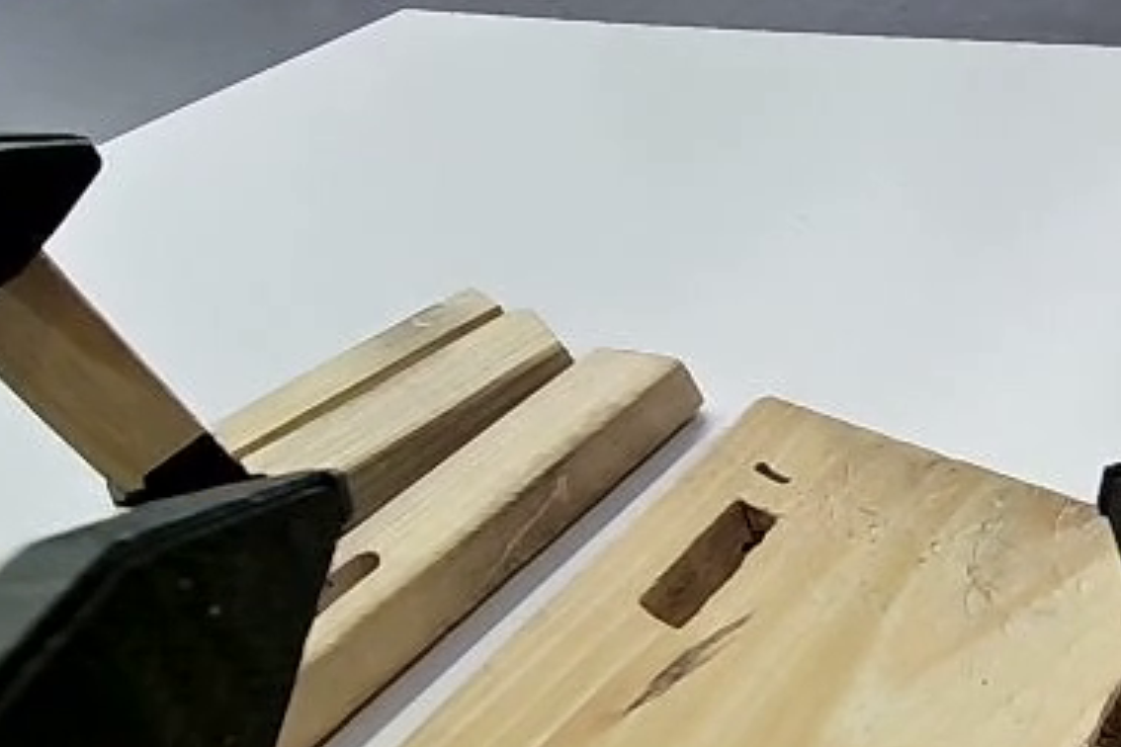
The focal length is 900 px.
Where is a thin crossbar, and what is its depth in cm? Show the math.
Pixel: (78, 380)
Endpoints: (33, 413), (120, 333)
Apparent size = √((120 − 33)² + (413 − 333)²) = 118 px
True size ≈ 2.8 cm
Distance = focal length × true size / apparent size = 900 × 2.8 / 118 = 21.4 cm
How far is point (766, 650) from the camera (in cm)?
16.8
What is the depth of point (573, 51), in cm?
56.4
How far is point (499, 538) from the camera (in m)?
0.231
